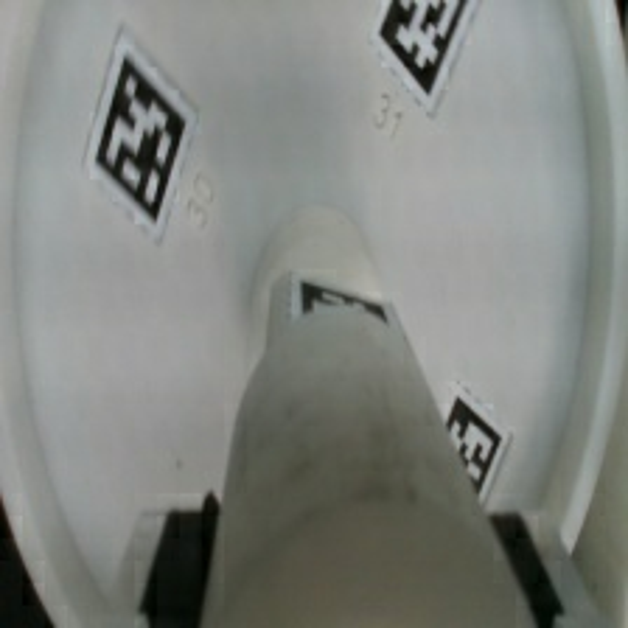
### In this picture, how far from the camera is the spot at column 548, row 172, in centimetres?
15.1

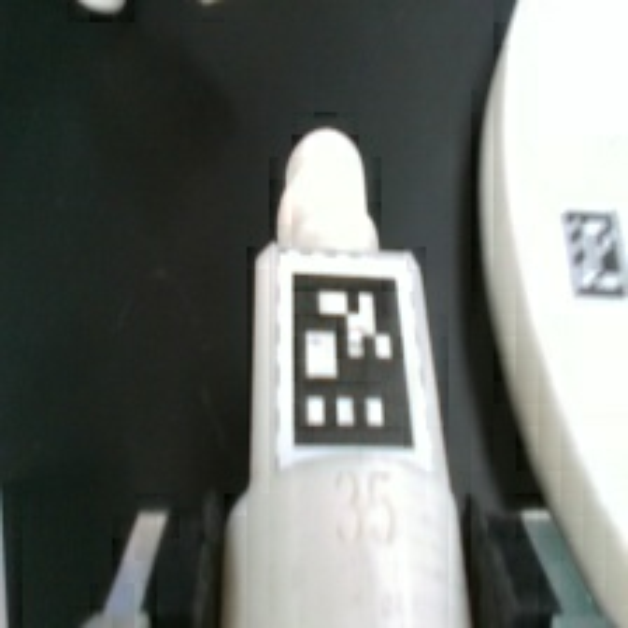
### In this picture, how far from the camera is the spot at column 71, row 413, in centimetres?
13.2

